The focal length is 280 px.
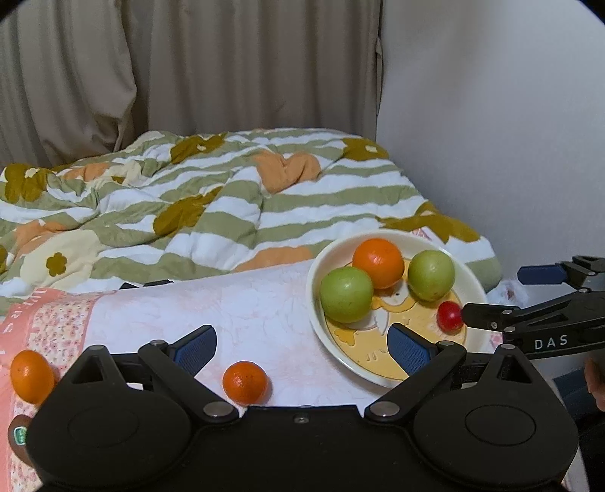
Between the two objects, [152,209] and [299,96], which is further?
[299,96]

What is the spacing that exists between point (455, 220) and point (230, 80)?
1.111m

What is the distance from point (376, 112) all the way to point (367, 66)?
23.6 centimetres

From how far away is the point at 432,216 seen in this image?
0.563 meters

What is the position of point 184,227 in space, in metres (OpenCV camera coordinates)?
(-0.276, -0.085, 0.620)

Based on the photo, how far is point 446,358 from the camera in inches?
3.39

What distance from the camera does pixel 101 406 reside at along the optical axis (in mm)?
51

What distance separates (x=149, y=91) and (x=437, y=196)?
1280 millimetres

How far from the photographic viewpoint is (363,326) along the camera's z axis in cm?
27.3

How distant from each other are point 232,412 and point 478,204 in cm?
91.3

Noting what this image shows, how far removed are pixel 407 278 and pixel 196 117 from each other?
1276 mm

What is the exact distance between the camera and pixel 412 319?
0.279 metres

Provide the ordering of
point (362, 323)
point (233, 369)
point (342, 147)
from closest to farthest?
point (233, 369) < point (362, 323) < point (342, 147)

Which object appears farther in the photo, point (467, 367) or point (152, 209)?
point (152, 209)

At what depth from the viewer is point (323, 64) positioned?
109.3 centimetres

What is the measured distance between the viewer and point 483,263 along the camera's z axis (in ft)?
1.603

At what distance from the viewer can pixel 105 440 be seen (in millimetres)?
41

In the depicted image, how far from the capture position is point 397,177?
830mm

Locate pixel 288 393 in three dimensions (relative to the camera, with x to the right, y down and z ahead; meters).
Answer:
(-0.012, 0.112, 0.227)

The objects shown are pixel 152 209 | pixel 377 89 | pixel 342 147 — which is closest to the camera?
pixel 152 209

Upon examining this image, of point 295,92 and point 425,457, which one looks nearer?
point 425,457

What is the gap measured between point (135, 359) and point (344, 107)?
57.65 inches

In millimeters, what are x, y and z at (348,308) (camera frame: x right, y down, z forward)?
(41, 40, 248)
